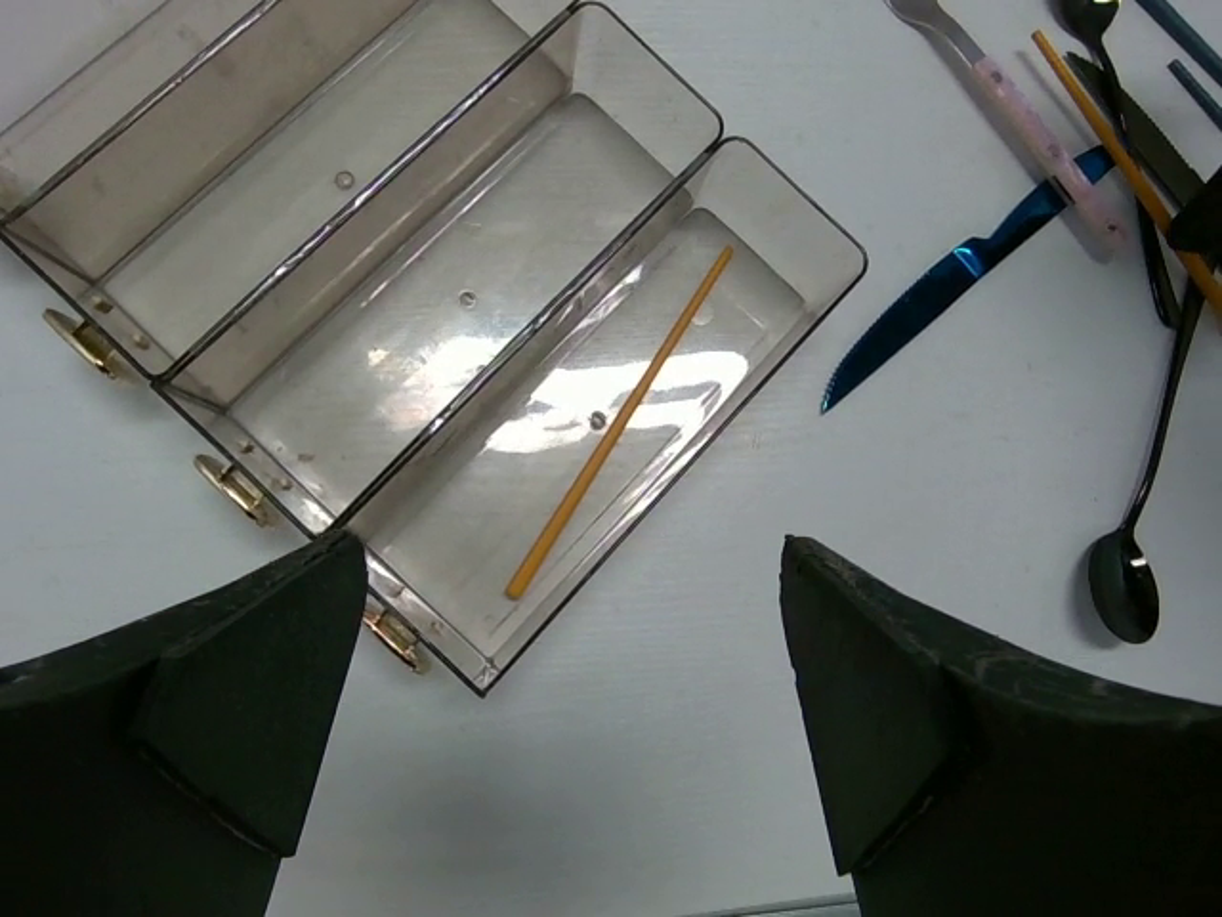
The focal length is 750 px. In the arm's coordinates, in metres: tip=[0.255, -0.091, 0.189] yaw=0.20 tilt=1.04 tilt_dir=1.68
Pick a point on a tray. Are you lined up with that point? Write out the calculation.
Tray: at (396, 239)
Where the gripper would land if lowered straight down: (526, 566)
Gap right in the picture ≈ -0.061 m
Gap up in the picture ≈ 0.143 m
Picture right, in the arm's axes = (cos(yaw), sin(yaw)) = (cos(0.20), sin(0.20)) = (0.980, 0.199)
Picture up, in the arm's axes = (-sin(yaw), cos(yaw)) = (-0.199, 0.980)
Move = gap right * picture right + gap up * picture up = -0.061 * (0.980, 0.199) + 0.143 * (-0.199, 0.980) = (-0.088, 0.128) m
Goal = tip + move = (0.255, -0.091) + (-0.088, 0.128) = (0.167, 0.037) m
Distance to move = sqrt((-0.088)^2 + 0.128^2) = 0.155 m
Lined up (within 0.02 m)? 0.155 >= 0.02, so no
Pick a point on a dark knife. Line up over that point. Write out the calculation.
Dark knife: at (974, 256)
Where the gripper would land if lowered straight down: (526, 566)
Gap right in the picture ≈ 0.217 m
Gap up in the picture ≈ 0.151 m
Picture right, in the arm's axes = (cos(yaw), sin(yaw)) = (cos(0.20), sin(0.20)) = (0.980, 0.199)
Picture up, in the arm's axes = (-sin(yaw), cos(yaw)) = (-0.199, 0.980)
Move = gap right * picture right + gap up * picture up = 0.217 * (0.980, 0.199) + 0.151 * (-0.199, 0.980) = (0.183, 0.191) m
Goal = tip + move = (0.255, -0.091) + (0.183, 0.191) = (0.438, 0.100) m
Distance to move = sqrt(0.183^2 + 0.191^2) = 0.265 m
Lined up before the move (within 0.02 m)? 0.265 >= 0.02, so no
